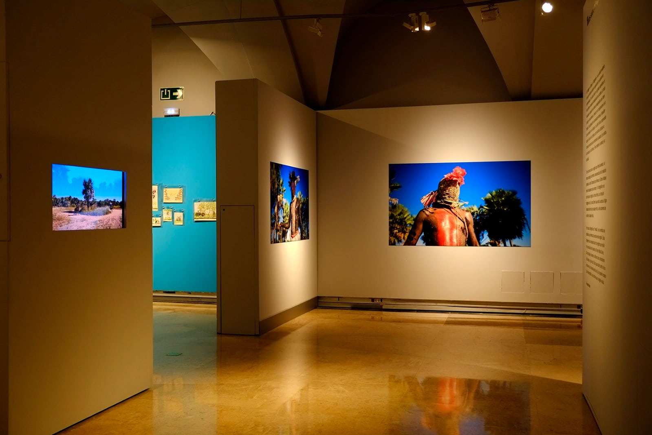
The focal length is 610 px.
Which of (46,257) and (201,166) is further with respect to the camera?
(201,166)

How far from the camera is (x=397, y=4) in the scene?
1404 centimetres

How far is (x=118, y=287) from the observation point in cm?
656

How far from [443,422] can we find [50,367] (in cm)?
369

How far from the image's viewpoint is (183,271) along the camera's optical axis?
14.0 m

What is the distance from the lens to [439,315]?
491 inches

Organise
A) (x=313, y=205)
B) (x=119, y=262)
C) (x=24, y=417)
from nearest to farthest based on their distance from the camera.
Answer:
(x=24, y=417)
(x=119, y=262)
(x=313, y=205)

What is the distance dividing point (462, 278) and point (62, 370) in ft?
28.8

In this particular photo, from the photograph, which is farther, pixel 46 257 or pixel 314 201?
pixel 314 201

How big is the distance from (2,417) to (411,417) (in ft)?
12.0

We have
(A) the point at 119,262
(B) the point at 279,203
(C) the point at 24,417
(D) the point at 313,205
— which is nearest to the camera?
(C) the point at 24,417

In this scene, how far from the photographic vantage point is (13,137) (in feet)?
17.0

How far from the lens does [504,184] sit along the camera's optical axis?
1260 cm

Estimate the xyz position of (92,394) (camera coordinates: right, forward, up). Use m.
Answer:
(-2.33, 6.12, -1.77)

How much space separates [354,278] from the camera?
1345 centimetres

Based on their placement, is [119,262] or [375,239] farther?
[375,239]

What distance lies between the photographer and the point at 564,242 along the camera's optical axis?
12305 mm

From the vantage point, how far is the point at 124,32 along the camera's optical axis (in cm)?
664

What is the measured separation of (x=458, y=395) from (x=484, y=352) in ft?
7.84

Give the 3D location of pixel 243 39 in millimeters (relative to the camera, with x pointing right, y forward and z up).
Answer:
(-1820, 13469, 3905)

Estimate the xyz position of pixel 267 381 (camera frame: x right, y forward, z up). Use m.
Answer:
(-0.71, 7.44, -1.99)

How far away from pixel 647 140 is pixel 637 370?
5.12 ft

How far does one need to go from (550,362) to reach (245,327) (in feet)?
16.0
